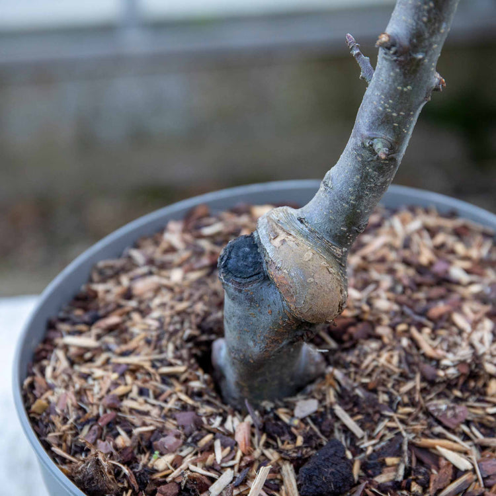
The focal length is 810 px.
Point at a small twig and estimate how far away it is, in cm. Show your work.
Position in the image: (360, 59)
Edge pixels: (348, 33), (370, 79)
Apparent span = √((370 − 348)² + (79 − 33)²) = 51 px
Real span ≈ 2.2 cm
Distance = focal length × real span ÷ apparent span = 810 × 2.2 ÷ 51 = 34.9 cm
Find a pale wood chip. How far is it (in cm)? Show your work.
Position in the image: (440, 444)
Edge pixels: (413, 440), (469, 448)
Apparent span = √((469 − 413)² + (448 − 440)²) = 57 px
Real span ≈ 2.9 cm
Distance = focal length × real span ÷ apparent span = 810 × 2.9 ÷ 57 = 41.2 cm
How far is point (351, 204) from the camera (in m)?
0.35
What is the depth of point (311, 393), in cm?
44.6
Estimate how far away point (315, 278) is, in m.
0.36
